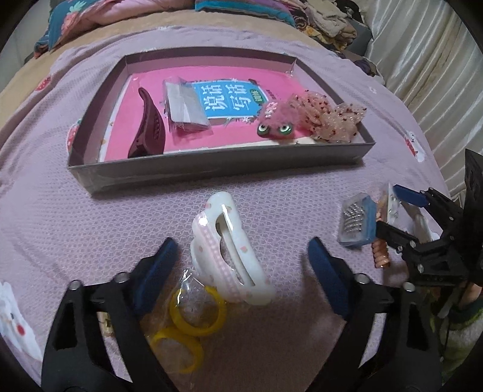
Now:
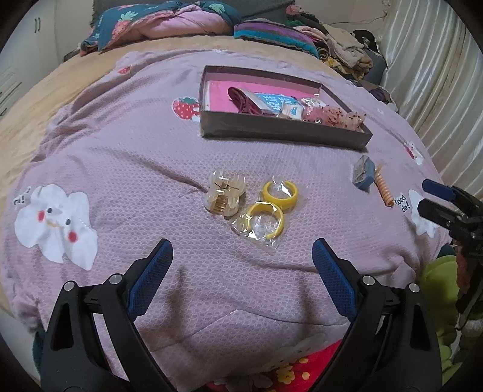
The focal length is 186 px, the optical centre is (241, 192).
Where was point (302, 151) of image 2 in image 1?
[252, 198]
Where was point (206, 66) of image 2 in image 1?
[124, 57]
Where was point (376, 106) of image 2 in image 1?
[366, 83]
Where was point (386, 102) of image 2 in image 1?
[373, 75]
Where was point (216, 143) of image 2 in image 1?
[104, 209]
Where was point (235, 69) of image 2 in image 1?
[165, 51]
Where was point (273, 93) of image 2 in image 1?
[221, 78]
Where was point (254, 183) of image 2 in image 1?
hidden
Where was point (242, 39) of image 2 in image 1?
[204, 11]
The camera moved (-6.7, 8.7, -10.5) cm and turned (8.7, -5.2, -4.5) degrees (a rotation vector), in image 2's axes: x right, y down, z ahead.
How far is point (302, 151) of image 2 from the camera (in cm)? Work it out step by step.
Match in image 1: (252, 198)
Lens distortion: small
Without the rotation = (252, 198) rotated by (-8.7, 5.2, 4.5) degrees = (268, 228)
Shift in y = 228 - 151 = 77 px
Pixels from centre = 228 - 192 = 36 px
Depth = (focal length × move down - pixels from centre × move ahead) / shift = (186 × 8.7 - 36 × (-10.5)) / 77 = (1618.2 - (-378)) / 77 = 1996.2 / 77 = 25.9 cm
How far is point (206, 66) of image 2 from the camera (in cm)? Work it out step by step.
Match in image 1: (124, 57)
Lens distortion: too large to triangulate
Depth ≈ 33.5 cm
